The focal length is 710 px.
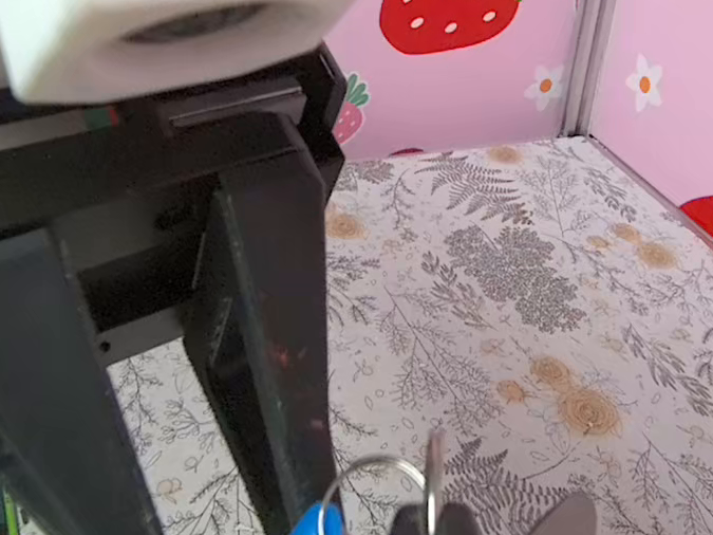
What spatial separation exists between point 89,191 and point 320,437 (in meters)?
0.055

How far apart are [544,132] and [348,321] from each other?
46.5 cm

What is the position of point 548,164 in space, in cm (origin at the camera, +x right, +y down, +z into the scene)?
(22.6, -11.5, 80.4)

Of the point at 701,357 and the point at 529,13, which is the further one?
the point at 529,13

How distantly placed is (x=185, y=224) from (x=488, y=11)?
2.412 feet

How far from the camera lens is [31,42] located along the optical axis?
7.1 centimetres

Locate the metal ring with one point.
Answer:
(380, 462)

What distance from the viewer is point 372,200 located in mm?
729

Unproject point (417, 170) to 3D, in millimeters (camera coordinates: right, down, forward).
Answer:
(70, -103, 778)

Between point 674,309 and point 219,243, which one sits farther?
point 674,309

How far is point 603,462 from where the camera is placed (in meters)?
0.488

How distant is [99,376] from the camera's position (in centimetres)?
11.9

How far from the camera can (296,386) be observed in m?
0.132

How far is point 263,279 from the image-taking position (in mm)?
132

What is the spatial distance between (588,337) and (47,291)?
0.522m

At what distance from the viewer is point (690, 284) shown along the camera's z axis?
0.635m

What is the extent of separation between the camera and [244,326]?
0.441 feet
